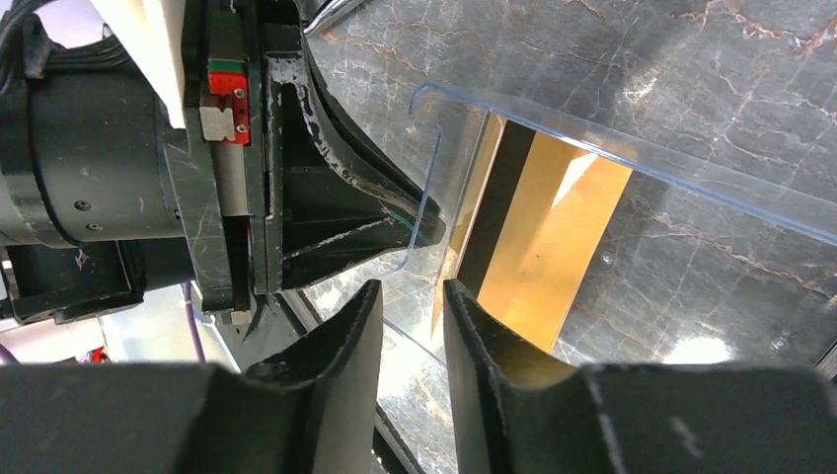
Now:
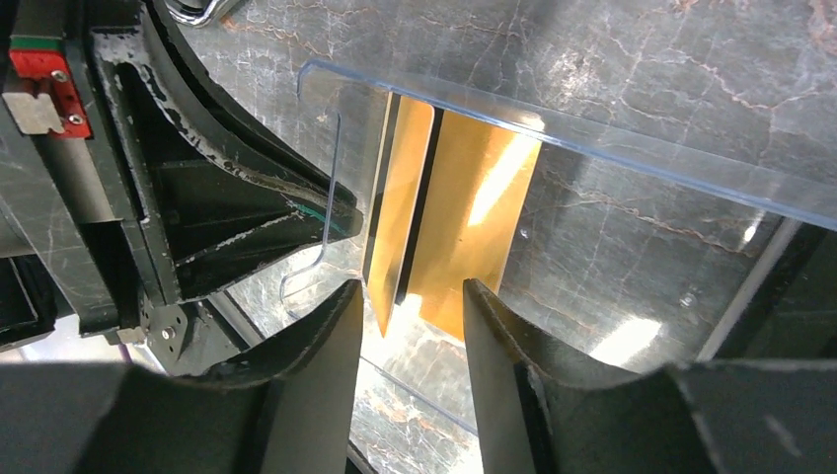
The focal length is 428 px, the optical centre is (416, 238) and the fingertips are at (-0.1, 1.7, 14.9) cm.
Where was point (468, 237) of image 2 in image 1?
[544, 254]
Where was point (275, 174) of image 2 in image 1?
[379, 182]
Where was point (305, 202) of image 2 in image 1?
[398, 210]
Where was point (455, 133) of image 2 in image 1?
[544, 155]
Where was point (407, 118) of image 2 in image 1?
[497, 136]
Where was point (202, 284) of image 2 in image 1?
[298, 277]
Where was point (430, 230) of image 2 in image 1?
[508, 245]
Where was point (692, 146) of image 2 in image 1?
[799, 189]
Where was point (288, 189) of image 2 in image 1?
[387, 197]
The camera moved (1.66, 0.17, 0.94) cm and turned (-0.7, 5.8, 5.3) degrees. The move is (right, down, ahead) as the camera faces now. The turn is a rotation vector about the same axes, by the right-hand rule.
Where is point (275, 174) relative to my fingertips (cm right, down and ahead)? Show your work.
Same point in image 1: (379, 182)
Lens distortion: small
Corrected for the turn = (379, 182) rotated by (0.7, -5.8, -5.3) degrees = (329, 182)
Shift in x = 329 − 275 = 54 px
Pixels from centre = 329 − 416 = -87 px
Depth = (focal length × move right − pixels from centre × move ahead) / shift = (428 × 1.66 − (-87) × 0.94) / 54 = (710.48 − (-81.78)) / 54 = 792.26 / 54 = 14.7 cm
Right of the camera = (x − centre x) × depth / focal length = (275 − 416) × 14.7 / 428 = -4.8 cm
Down from the camera = (y − centre y) × depth / focal length = (174 − 238) × 14.7 / 428 = -2.2 cm
From the fingertips = (right, down, depth) − fingertips = (-4.8, -2.2, 14.7) − (-0.1, 1.7, 14.9) = (-4.7, -3.9, -0.2) cm
Between the fingers? no
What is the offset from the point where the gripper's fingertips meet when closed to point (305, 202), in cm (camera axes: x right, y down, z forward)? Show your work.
Same point in image 1: (398, 210)
Lens distortion: small
Corrected for the turn = (398, 210) rotated by (0.7, -5.8, -5.3) degrees = (351, 208)
Shift in x = 351 − 305 = 46 px
Pixels from centre = 351 − 416 = -65 px
Depth = (focal length × move right − pixels from centre × move ahead) / shift = (428 × 1.66 − (-65) × 0.94) / 46 = (710.48 − (-61.1)) / 46 = 771.58 / 46 = 16.8 cm
Right of the camera = (x − centre x) × depth / focal length = (305 − 416) × 16.8 / 428 = -4.4 cm
Down from the camera = (y − centre y) × depth / focal length = (202 − 238) × 16.8 / 428 = -1.4 cm
From the fingertips = (right, down, depth) − fingertips = (-4.4, -1.4, 16.8) − (-0.1, 1.7, 14.9) = (-4.3, -3.1, 1.9) cm
Between the fingers? no
